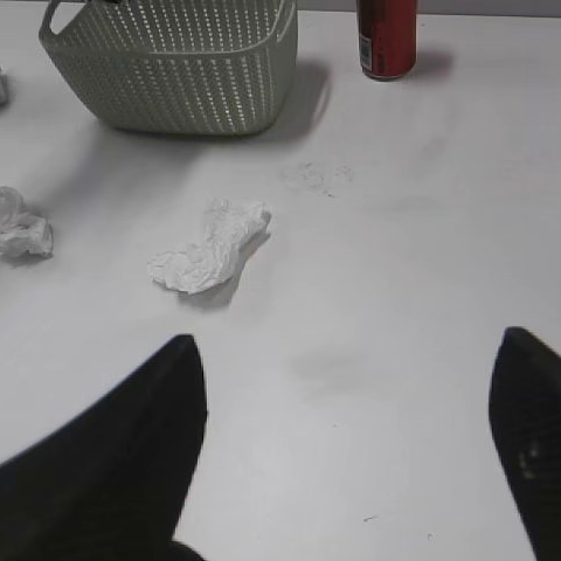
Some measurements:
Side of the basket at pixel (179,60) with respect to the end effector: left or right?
Left

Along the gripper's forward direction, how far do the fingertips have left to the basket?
About 367 mm

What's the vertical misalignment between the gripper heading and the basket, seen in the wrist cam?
Up 29 mm

